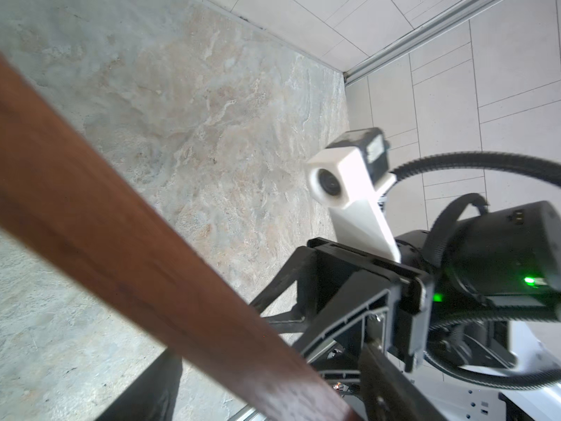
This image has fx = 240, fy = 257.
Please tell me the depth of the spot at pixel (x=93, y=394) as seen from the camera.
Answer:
Estimated at 269 mm.
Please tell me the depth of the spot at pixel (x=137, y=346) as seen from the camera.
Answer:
Estimated at 309 mm.
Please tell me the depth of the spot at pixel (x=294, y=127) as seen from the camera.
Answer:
Estimated at 599 mm.
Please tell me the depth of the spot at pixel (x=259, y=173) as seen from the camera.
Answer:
Estimated at 500 mm.
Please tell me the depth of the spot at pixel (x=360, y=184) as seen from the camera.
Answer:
Estimated at 139 mm.
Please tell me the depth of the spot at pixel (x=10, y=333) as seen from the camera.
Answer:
Estimated at 228 mm.
